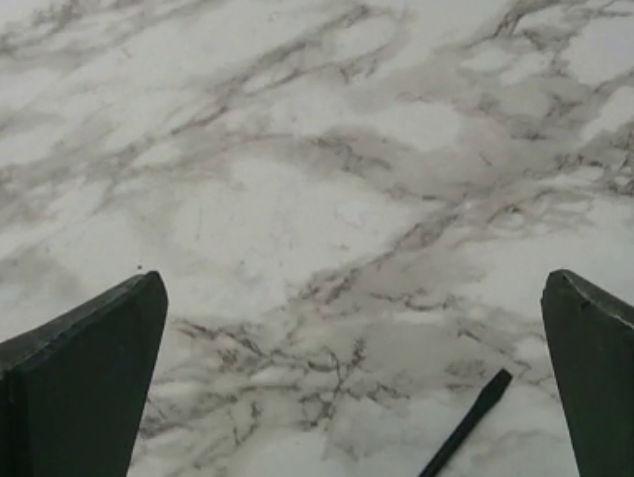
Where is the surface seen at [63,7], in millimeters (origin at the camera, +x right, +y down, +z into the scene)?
(-160, -146, 418)

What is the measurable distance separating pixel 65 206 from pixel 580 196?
0.233 meters

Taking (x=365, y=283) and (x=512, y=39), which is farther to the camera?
(x=512, y=39)

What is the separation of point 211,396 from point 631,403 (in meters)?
0.175

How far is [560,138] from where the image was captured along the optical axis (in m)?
0.273

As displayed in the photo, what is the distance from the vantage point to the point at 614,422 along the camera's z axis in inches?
4.02

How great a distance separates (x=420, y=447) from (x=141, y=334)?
11.4cm

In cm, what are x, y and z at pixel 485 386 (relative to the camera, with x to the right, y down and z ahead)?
(5.8, 5.1, 22.3)

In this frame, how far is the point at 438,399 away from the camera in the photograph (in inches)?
8.83

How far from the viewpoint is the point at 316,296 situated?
0.847 feet

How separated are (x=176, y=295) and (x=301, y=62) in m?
0.140

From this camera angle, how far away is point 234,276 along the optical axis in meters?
0.272

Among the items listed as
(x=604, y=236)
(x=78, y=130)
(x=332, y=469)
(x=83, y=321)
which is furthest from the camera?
(x=78, y=130)

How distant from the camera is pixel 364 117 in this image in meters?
0.306

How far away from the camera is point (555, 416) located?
0.212m

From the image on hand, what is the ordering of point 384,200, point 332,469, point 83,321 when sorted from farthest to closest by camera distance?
1. point 384,200
2. point 332,469
3. point 83,321

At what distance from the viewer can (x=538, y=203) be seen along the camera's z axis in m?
0.258

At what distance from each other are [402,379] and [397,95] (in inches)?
5.60

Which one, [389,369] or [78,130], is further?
[78,130]

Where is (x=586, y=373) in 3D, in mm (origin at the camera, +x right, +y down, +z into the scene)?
(49, 25, 116)

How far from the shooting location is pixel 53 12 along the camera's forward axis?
417 mm

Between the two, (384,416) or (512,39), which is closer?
(384,416)

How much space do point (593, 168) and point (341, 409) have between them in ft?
0.465
